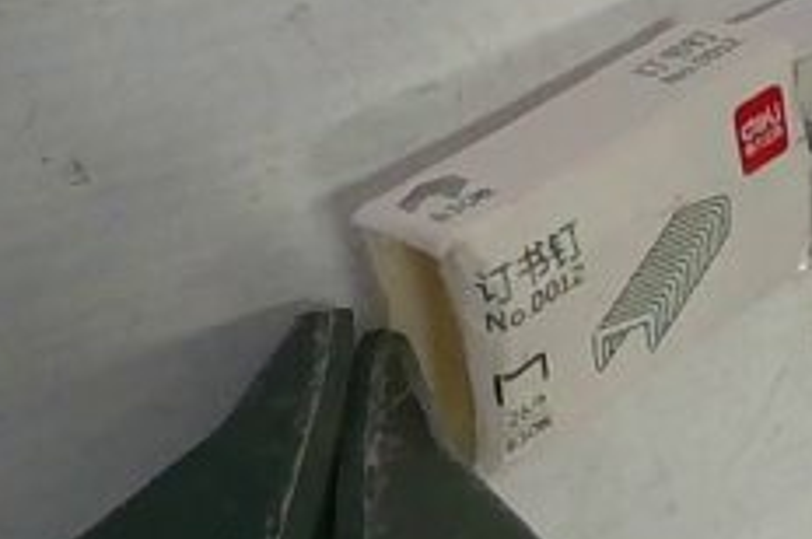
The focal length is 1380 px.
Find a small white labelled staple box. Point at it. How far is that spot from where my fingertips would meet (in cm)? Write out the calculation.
Where the fingertips would meet: at (352, 360), depth ≈ 14.9 cm
Small white labelled staple box: at (558, 257), depth ≈ 14.0 cm
Forward = object depth − fingertip depth = 14.0 − 14.9 = -0.9 cm
Right of the fingertips ≈ 2.1 cm
Down from the fingertips ≈ -1.1 cm
Distance = √(forward² + right² + down²) = √((-0.9)² + 2.1² + (-1.1)²) = 2.5 cm
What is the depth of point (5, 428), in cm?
13.6
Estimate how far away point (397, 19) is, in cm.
15.0
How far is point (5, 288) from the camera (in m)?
0.133
